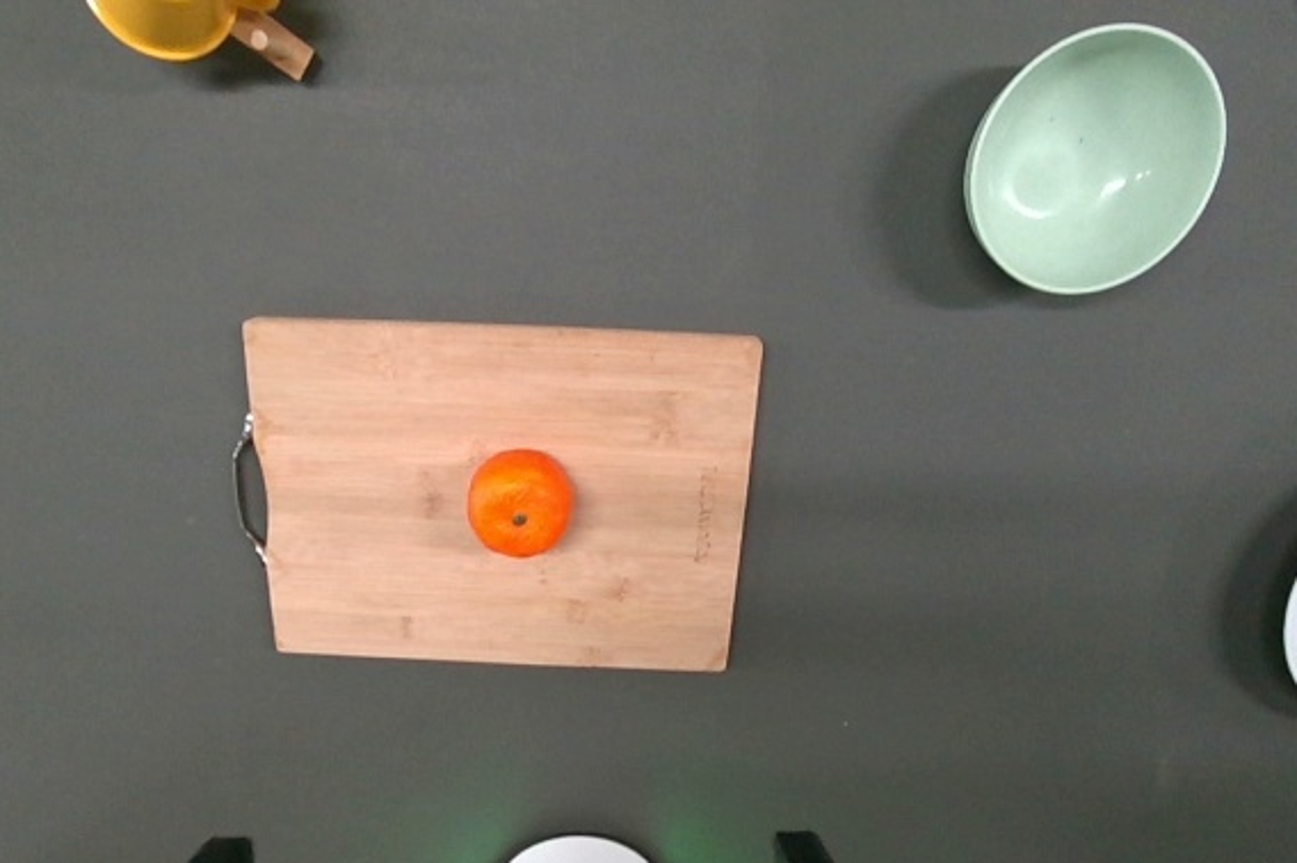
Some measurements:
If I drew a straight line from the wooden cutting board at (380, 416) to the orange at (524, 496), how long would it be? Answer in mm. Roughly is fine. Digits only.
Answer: 116
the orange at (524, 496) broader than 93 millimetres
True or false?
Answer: False
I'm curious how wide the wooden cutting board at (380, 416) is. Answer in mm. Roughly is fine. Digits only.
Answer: 323
